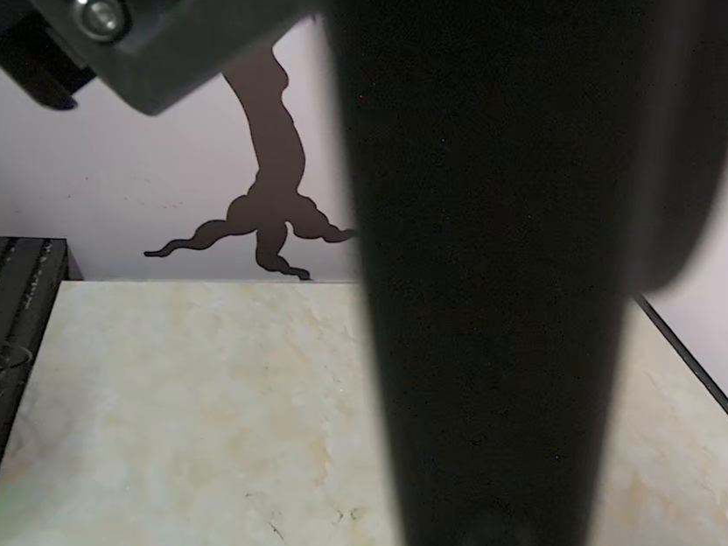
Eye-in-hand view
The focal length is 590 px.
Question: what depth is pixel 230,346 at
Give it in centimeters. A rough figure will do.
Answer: 62 centimeters

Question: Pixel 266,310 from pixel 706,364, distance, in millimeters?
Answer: 564 millimeters

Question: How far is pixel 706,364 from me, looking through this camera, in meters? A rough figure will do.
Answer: 0.72 meters

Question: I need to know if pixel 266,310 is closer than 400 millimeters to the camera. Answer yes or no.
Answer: No

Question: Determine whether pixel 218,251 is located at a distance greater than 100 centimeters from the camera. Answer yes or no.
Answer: No

